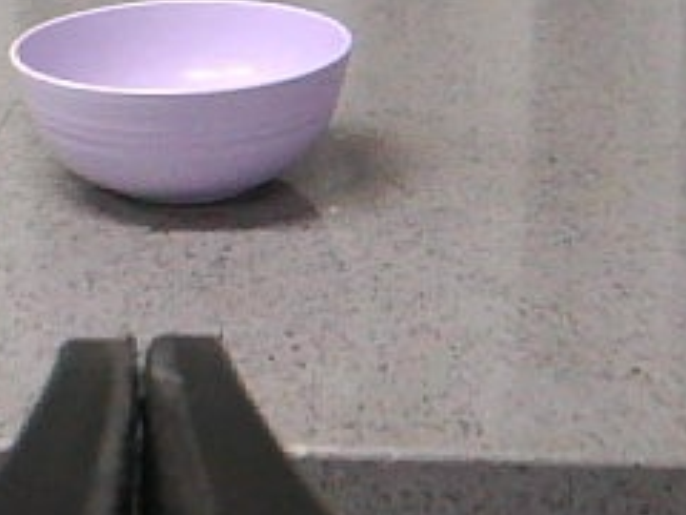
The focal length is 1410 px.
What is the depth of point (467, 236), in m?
0.503
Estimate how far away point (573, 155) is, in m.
0.576
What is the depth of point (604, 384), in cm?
40.3
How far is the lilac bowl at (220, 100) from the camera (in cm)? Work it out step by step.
Physical span ≈ 11.4 cm
Edges: (27, 100), (335, 100)
Apparent span = 335 - 27 = 308 px
Depth = focal length · physical span / apparent span = 1410 · 11.4 / 308 = 52.2 cm
